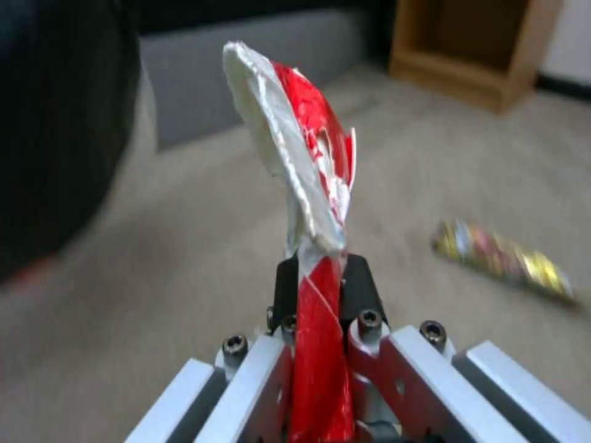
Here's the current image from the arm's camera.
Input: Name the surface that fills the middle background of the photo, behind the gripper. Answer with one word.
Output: floor
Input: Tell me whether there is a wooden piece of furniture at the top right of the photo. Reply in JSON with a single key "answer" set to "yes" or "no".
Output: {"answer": "yes"}
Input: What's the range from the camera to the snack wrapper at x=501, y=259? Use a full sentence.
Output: The camera is separated from the snack wrapper at x=501, y=259 by 44.3 centimetres.
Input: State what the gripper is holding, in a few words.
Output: a crumpled red and silver wrapper
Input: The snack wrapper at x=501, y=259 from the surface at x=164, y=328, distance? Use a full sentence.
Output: The estimated distance from the surface at x=164, y=328 to the snack wrapper at x=501, y=259 is 47.1 centimetres.
